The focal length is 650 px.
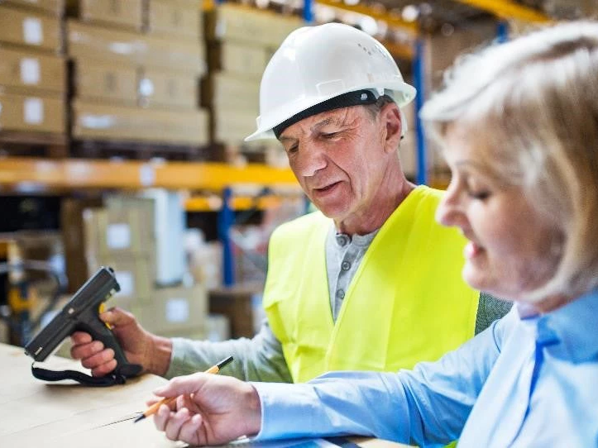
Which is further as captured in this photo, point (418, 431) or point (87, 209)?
point (87, 209)

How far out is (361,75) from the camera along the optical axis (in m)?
1.84

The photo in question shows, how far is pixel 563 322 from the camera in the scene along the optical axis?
943 millimetres

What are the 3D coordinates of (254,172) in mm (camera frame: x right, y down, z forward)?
(-364, -421, 5324)

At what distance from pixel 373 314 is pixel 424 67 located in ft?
21.2

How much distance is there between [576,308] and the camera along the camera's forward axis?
0.92 m

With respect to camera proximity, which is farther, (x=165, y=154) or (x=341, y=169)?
(x=165, y=154)

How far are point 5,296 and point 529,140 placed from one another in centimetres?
436

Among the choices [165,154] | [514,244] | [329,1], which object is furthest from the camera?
[329,1]

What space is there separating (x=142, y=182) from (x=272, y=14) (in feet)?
6.93

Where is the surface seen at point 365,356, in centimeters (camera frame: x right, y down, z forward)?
(17, 34, 167)

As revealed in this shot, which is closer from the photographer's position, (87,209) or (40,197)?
(87,209)

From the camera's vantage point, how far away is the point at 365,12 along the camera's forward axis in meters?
6.60

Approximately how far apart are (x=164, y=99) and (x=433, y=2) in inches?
143

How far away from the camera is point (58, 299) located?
13.7ft

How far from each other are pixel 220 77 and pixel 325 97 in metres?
3.44

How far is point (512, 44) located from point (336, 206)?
2.92 feet

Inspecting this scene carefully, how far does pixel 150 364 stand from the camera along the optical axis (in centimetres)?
184

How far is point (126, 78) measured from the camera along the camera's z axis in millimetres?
4457

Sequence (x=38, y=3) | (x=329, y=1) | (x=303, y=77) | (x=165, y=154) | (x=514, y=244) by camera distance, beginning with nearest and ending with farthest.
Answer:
(x=514, y=244)
(x=303, y=77)
(x=38, y=3)
(x=165, y=154)
(x=329, y=1)

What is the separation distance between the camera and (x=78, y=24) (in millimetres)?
4204

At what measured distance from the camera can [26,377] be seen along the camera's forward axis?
5.28 ft

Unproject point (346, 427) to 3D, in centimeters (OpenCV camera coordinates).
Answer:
(9, 37, 120)
